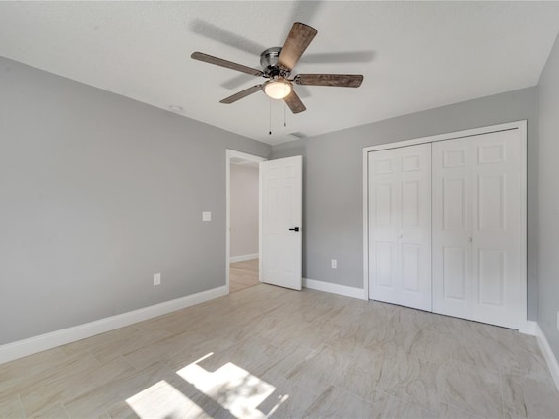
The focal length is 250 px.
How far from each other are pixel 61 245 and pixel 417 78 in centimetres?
368

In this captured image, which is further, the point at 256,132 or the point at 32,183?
the point at 256,132

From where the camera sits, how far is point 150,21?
5.49ft

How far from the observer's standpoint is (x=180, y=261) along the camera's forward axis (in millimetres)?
3226

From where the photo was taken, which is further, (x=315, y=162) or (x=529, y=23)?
(x=315, y=162)

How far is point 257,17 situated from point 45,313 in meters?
2.98

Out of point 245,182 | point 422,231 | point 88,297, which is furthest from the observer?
point 245,182

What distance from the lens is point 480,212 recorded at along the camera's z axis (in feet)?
9.14

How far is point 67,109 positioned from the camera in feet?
7.71

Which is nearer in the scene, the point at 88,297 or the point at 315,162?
the point at 88,297

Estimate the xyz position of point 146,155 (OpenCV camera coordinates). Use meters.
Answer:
(-1.55, -0.63, 2.91)

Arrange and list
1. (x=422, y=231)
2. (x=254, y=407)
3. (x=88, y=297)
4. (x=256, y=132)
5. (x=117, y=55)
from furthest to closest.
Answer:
(x=256, y=132), (x=422, y=231), (x=88, y=297), (x=117, y=55), (x=254, y=407)

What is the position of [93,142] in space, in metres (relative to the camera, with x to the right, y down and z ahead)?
(-1.87, -0.68, 2.51)

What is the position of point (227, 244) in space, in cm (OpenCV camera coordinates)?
(-79, 53, 383)

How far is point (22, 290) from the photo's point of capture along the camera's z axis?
83.1 inches

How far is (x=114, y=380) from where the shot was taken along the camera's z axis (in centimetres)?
184

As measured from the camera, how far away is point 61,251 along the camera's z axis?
2.30m

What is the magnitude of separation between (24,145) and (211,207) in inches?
77.6

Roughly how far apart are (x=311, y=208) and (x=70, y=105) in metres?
3.20

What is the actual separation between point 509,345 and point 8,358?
433 cm

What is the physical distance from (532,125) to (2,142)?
4852 millimetres

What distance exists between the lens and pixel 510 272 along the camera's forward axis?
8.63ft

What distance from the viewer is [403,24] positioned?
5.61ft
